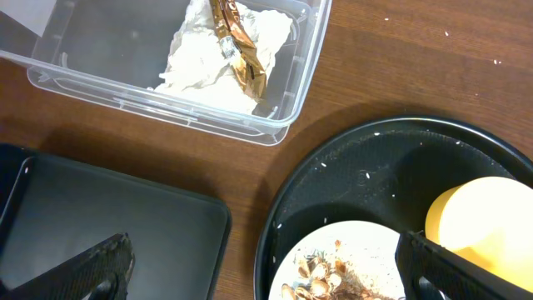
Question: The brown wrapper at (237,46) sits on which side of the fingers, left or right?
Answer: left

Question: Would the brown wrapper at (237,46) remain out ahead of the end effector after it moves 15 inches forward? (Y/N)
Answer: N

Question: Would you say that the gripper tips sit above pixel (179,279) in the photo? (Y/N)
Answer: Y

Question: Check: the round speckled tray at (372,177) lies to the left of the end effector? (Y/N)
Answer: N

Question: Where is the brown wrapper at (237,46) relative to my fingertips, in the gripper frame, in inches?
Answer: left 1.3 inches; up 1.8 inches; forward 9.7 inches

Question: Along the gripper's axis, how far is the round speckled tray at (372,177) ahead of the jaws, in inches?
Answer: approx. 7.9 inches

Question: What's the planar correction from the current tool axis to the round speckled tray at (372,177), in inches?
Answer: right 4.9 inches; down 3.8 inches

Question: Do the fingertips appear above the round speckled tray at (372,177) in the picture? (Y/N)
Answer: N

